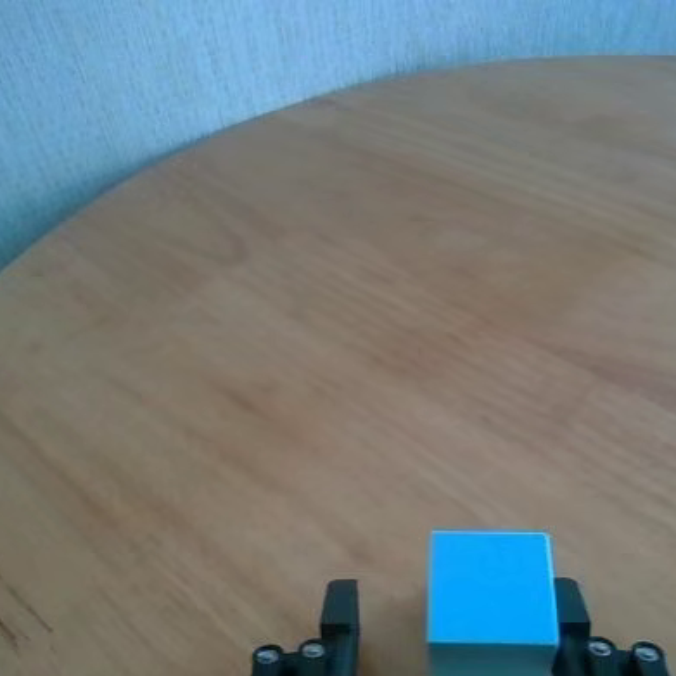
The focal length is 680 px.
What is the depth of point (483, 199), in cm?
33.3
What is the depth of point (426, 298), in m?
0.285
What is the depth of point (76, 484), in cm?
23.0
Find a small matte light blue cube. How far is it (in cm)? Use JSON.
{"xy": [488, 609], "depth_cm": 15.9}
